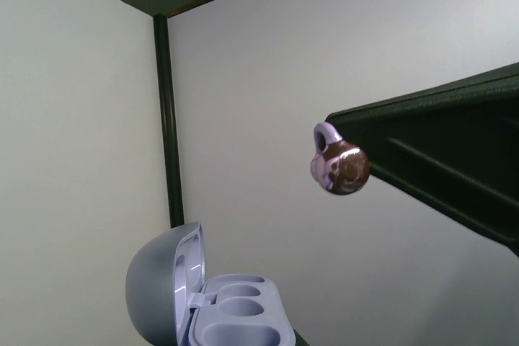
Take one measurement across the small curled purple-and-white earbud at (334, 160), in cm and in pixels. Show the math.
Actual size ≈ 1.7 cm
Edge pixels: (317, 181), (349, 143)
Size in pixels = √((349 - 317)² + (181 - 143)²) = 50 px
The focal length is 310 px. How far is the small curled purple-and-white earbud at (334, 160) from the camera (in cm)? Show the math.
Depth = focal length × actual size / size in pixels = 310 × 1.7 / 50 = 10.5 cm
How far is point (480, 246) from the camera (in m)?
0.567
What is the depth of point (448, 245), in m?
0.591
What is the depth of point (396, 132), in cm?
11.2
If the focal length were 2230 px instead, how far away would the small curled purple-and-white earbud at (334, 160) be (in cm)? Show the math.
Depth = focal length × actual size / size in pixels = 2230 × 1.7 / 50 = 75.8 cm
